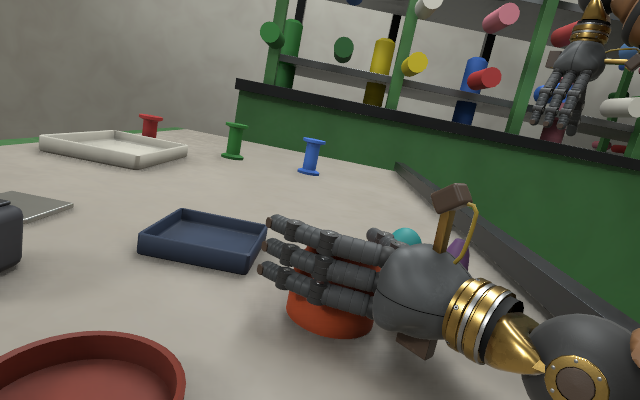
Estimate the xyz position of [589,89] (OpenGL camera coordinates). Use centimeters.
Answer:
(292.1, 119.8, -432.2)

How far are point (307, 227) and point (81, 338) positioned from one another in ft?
0.588

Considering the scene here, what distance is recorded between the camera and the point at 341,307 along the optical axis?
0.337 metres

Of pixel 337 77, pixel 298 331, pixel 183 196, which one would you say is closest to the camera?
pixel 298 331

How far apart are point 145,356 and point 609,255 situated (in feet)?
9.055

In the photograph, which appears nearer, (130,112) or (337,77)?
(337,77)

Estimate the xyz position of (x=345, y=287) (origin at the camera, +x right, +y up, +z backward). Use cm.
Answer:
(2.3, -7.8, -35.4)

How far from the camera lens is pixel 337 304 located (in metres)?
0.337

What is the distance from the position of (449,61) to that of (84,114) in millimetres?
4142

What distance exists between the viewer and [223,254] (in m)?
0.448

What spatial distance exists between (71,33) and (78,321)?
5181 mm

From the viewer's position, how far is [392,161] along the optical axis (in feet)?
7.439

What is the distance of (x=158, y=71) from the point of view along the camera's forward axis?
4.443m

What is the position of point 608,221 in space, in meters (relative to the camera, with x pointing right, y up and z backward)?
(1.660, -0.124, -2.295)

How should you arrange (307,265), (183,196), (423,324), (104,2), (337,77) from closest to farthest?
(423,324) < (307,265) < (183,196) < (337,77) < (104,2)

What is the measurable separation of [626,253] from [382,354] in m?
2.635

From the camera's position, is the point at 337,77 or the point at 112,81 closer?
the point at 337,77

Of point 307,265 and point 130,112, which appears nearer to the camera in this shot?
point 307,265

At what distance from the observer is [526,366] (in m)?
0.245

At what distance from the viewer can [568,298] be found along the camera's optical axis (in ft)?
1.544

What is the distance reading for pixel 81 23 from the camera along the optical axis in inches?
171.93

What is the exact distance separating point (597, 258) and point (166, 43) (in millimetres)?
4404

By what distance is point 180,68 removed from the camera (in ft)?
14.529
